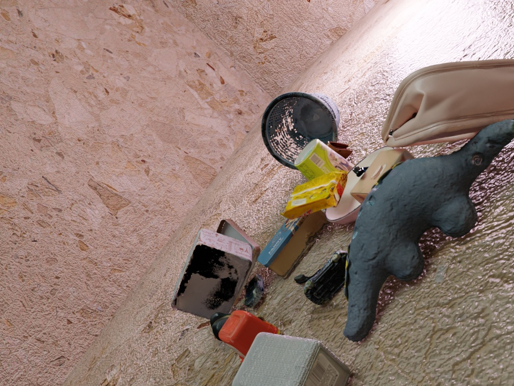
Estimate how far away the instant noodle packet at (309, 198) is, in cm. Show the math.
Edge pixels: (281, 214), (346, 172)
Actual span ≈ 15.8 cm
Apparent span = √((346 - 281)² + (214 - 172)²) = 77 px
Focal length ≈ 490 px
Depth = focal length × actual span / apparent span = 490 × 15.8 / 77 = 100.5 cm
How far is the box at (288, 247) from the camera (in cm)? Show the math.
Edge pixels: (320, 210), (274, 272)
Actual span ≈ 16.6 cm
Apparent span = √((320 - 274)² + (272 - 210)²) = 77 px
Depth = focal length × actual span / apparent span = 490 × 16.6 / 77 = 105.6 cm
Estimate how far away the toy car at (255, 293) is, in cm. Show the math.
Edge pixels: (255, 274), (254, 308)
Actual span ≈ 7.2 cm
Apparent span = √((255 - 254)² + (308 - 274)²) = 34 px
Depth = focal length × actual span / apparent span = 490 × 7.2 / 34 = 103.8 cm
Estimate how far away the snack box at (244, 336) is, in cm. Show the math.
Edge pixels: (215, 321), (279, 332)
Actual span ≈ 11.4 cm
Apparent span = √((279 - 215)² + (332 - 321)²) = 65 px
Depth = focal length × actual span / apparent span = 490 × 11.4 / 65 = 85.9 cm
